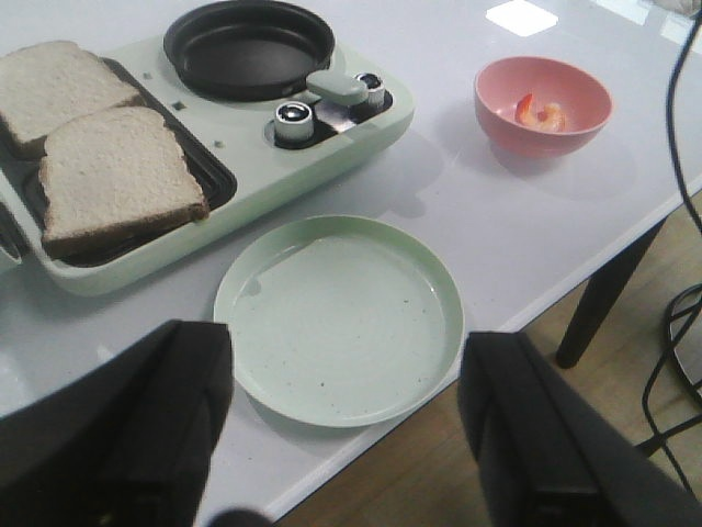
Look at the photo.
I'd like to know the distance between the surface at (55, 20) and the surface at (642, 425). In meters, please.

1.365

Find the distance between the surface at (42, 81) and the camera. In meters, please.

0.485

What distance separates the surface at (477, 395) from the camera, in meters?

0.100

